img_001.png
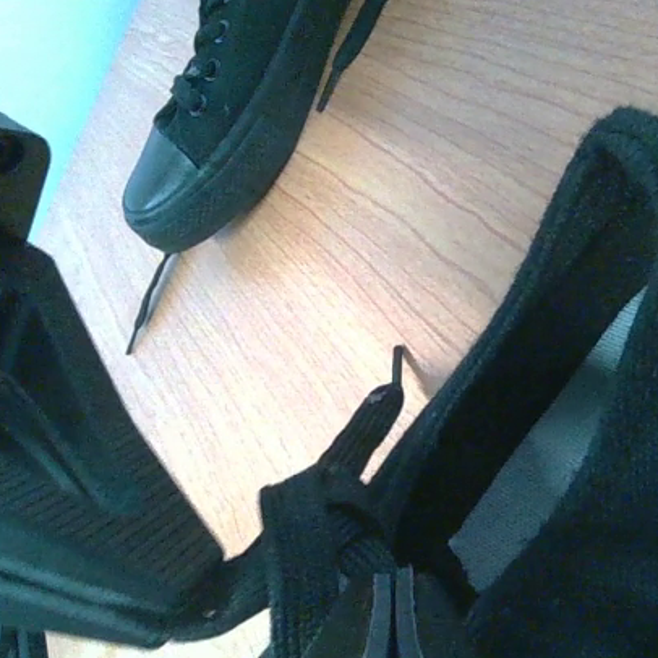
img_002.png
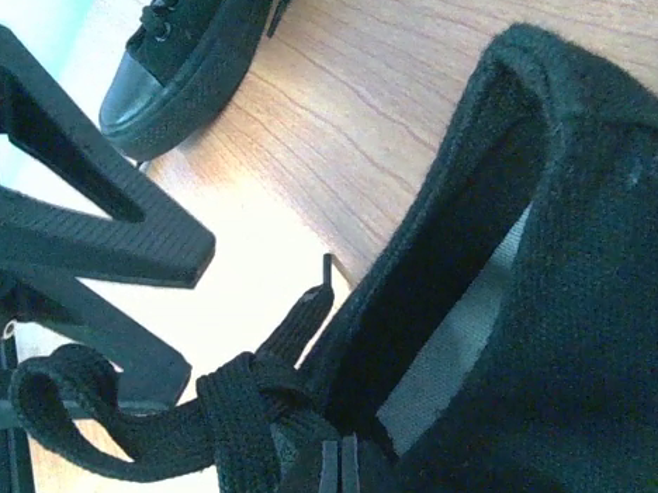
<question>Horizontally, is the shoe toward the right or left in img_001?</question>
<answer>left</answer>
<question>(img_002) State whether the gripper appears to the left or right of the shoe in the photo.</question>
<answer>right</answer>
